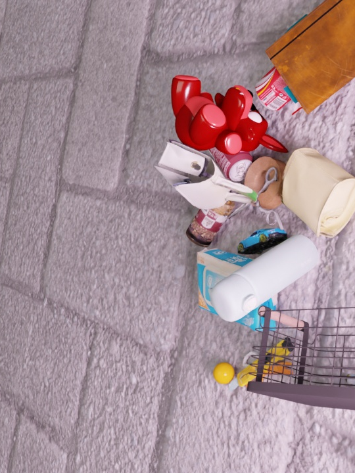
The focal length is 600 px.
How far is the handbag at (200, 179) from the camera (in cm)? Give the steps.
Edge pixels: (167, 141), (246, 203)
Physical size across the view ≈ 17.8 cm
Size in the image = sqrt((246 - 167)^2 + (203 - 141)^2) = 100 px
Depth = focal length * physical size / size in the image = 600 * 17.8 / 100 = 106.8 cm
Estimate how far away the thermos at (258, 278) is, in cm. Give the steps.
Edge pixels: (215, 310), (314, 244)
Physical size across the view ≈ 18.9 cm
Size in the image = sqrt((314 - 215)^2 + (310 - 244)^2) = 119 px
Depth = focal length * physical size / size in the image = 600 * 18.9 / 119 = 95.3 cm
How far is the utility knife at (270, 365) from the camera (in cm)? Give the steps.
Edge pixels: (228, 385), (291, 367)
Physical size across the view ≈ 11.6 cm
Size in the image = sqrt((291 - 228)^2 + (385 - 367)^2) = 66 px
Depth = focal length * physical size / size in the image = 600 * 11.6 / 66 = 105.5 cm
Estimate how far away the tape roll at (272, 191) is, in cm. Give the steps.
Edge pixels: (264, 156), (264, 209)
Physical size across the view ≈ 9.7 cm
Size in the image = 209 - 156 = 53 px
Depth = focal length * physical size / size in the image = 600 * 9.7 / 53 = 109.8 cm
